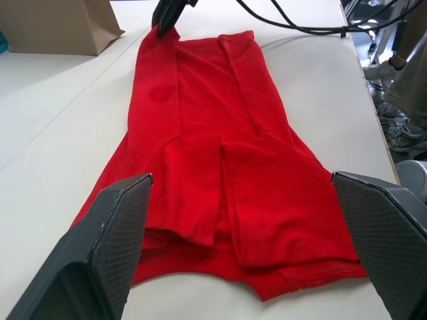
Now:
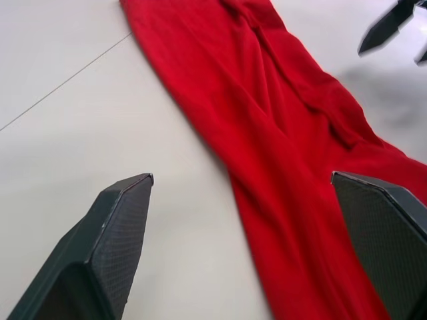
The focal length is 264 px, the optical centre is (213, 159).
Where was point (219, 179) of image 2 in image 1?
hidden
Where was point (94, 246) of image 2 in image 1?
on the gripper
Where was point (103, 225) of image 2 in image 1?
on the gripper
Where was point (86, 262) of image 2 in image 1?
on the gripper
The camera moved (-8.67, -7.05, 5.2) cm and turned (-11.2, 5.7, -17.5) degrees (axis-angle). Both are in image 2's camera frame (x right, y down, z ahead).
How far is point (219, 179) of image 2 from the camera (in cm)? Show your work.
In image 1: hidden, so can't triangulate
Depth ≈ 19.7 cm
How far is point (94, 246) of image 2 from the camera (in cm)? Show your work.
In image 1: it moves with the camera, so can't triangulate
Depth ≈ 5.8 cm
